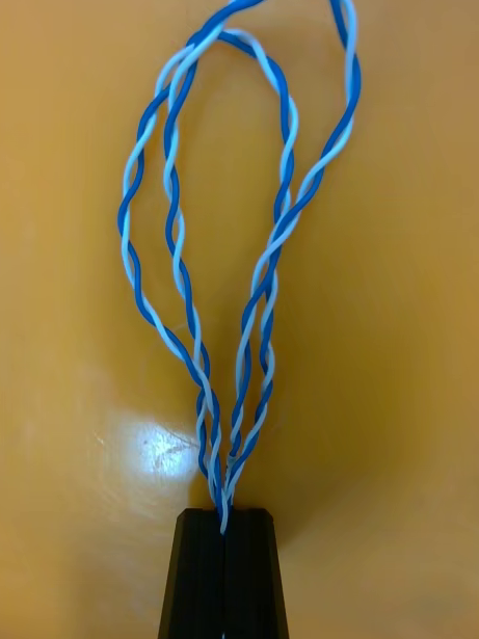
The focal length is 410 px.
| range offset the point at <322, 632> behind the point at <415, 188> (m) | 0.043 |
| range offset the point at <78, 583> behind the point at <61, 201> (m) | 0.042 |
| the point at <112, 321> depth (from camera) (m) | 0.083 |
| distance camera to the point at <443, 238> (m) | 0.069 |
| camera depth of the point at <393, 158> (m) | 0.066 |
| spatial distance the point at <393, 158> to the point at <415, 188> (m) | 0.006 |
